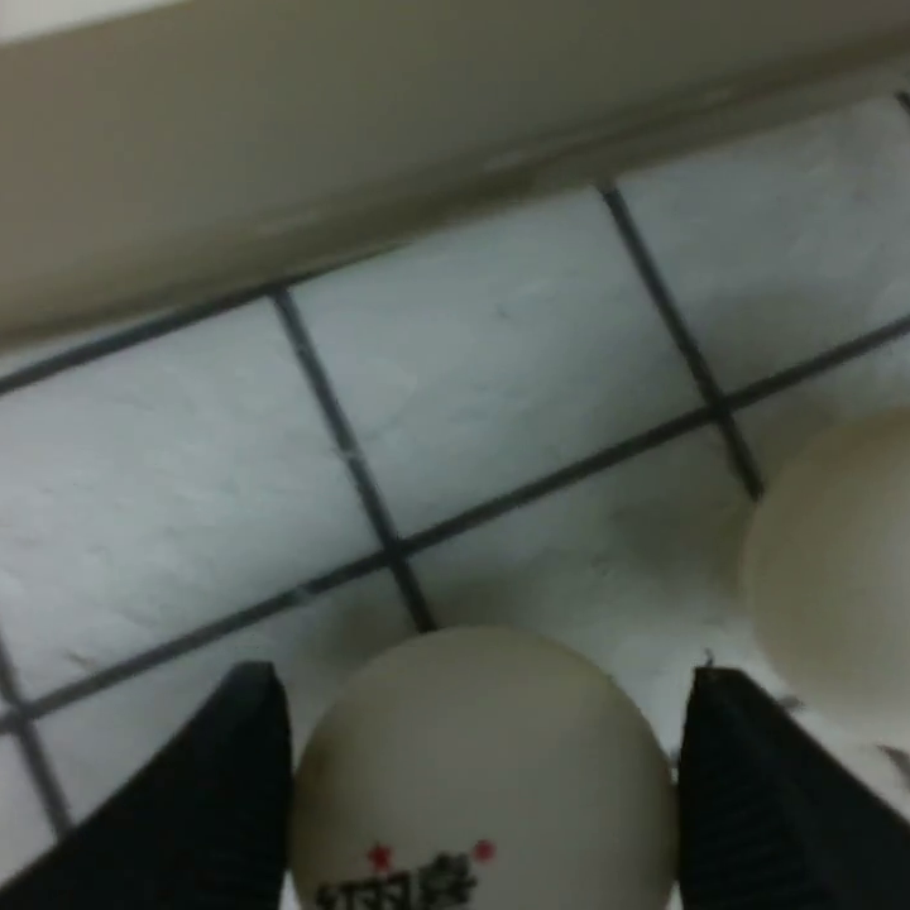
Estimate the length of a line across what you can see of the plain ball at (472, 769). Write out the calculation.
Physical span ≈ 3.5 cm
Opposite edges: (298, 769), (669, 769)
Span in the image = 669 - 298 = 371 px
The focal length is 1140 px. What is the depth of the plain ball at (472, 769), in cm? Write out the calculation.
Depth = focal length × physical span / span in the image = 1140 × 3.5 / 371 = 10.8 cm
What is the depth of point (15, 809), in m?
0.13
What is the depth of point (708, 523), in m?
0.15
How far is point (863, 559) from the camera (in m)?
0.12
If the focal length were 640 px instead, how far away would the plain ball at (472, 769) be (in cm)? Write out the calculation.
Depth = focal length × physical span / span in the image = 640 × 3.5 / 371 = 6.0 cm
